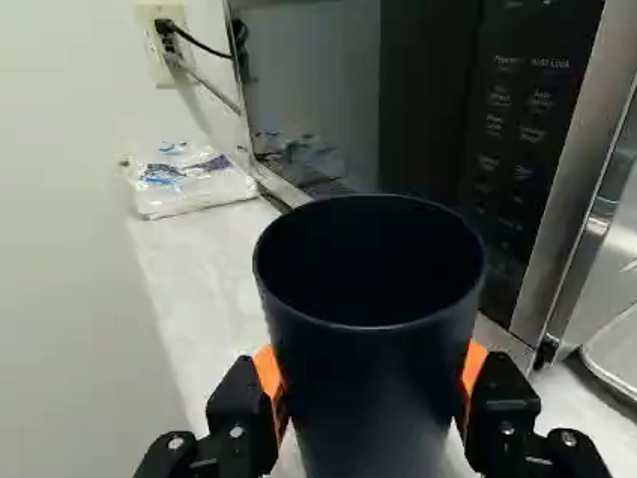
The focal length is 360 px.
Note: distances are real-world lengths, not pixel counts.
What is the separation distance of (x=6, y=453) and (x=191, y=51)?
0.845m

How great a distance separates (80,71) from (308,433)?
0.650 m

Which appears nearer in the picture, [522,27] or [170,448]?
[170,448]

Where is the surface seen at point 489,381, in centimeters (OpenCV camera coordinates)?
(6.1, 5.1, 11.8)

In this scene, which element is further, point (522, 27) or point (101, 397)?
point (101, 397)

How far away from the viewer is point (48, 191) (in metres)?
0.625

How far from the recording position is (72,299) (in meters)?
0.703

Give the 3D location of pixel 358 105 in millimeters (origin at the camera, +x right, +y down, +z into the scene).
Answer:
(34, -107, 304)

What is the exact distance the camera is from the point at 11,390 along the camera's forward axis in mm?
709

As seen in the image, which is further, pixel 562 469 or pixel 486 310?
pixel 486 310

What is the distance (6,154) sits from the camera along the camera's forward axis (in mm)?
584

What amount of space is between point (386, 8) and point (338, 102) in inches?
3.70

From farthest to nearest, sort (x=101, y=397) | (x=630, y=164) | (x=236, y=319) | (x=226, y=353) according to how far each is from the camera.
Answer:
(x=101, y=397)
(x=236, y=319)
(x=226, y=353)
(x=630, y=164)

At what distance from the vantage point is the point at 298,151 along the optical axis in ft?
1.422

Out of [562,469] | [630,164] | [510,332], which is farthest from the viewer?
[510,332]

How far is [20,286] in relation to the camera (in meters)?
0.654

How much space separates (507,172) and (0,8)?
0.657 metres

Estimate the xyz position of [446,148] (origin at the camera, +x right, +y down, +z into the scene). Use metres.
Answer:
(0.082, -0.058, 0.228)

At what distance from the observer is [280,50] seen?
403mm

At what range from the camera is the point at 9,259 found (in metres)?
0.633

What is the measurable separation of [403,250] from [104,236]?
2.201 ft

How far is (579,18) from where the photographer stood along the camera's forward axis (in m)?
0.145

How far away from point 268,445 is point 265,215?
17.46 inches
